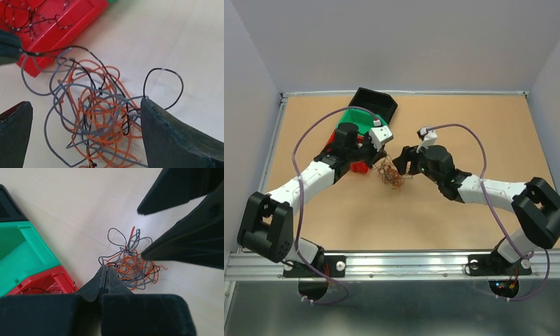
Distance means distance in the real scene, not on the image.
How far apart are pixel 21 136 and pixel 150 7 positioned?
0.223 m

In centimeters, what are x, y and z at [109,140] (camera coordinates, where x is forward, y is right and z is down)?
(25.9, -0.2, 5.6)

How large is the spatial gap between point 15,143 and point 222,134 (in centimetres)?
18.7

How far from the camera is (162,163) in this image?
0.341 feet

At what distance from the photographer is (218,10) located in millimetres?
269

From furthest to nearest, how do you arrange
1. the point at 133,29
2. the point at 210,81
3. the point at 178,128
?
1. the point at 133,29
2. the point at 210,81
3. the point at 178,128

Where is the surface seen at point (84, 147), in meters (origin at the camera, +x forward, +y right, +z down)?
(0.275, -0.029, 0.066)

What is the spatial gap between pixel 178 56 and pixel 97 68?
0.088 meters

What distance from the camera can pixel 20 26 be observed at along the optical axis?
348 millimetres

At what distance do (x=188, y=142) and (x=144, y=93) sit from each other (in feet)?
0.604

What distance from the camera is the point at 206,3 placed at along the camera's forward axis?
0.276m

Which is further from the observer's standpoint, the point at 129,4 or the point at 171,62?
the point at 129,4

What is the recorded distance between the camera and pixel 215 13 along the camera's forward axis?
27.0 centimetres

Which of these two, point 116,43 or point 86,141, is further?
point 116,43

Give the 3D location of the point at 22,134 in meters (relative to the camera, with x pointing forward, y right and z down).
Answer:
(0.125, -0.044, 0.025)

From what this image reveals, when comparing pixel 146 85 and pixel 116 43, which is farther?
pixel 116 43

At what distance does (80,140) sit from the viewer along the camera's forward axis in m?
0.278

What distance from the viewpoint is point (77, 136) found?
0.281 meters

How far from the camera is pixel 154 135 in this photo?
11.7cm

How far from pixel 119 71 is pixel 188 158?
0.213 meters

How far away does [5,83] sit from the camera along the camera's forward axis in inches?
13.13

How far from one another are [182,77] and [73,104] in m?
0.119

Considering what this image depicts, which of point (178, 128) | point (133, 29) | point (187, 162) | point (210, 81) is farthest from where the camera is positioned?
point (133, 29)
